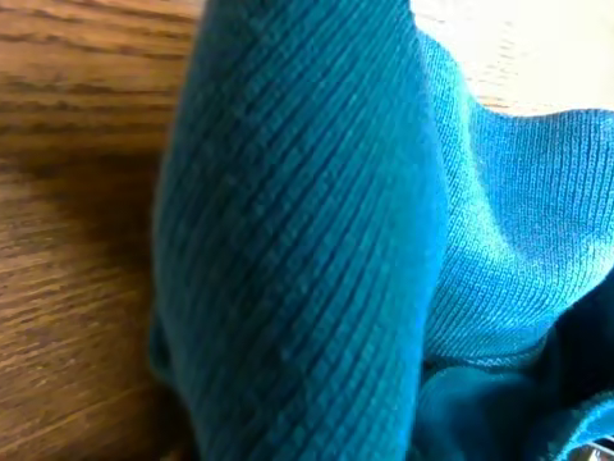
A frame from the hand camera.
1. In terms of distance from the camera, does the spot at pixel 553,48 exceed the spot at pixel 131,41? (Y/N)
Y
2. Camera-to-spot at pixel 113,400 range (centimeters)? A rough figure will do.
8
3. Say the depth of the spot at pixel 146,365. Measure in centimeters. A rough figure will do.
8
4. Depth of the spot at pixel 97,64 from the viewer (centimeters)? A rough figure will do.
7
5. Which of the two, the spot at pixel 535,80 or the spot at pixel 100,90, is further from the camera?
spot at pixel 535,80
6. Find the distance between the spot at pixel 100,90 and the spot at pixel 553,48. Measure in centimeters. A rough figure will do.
21
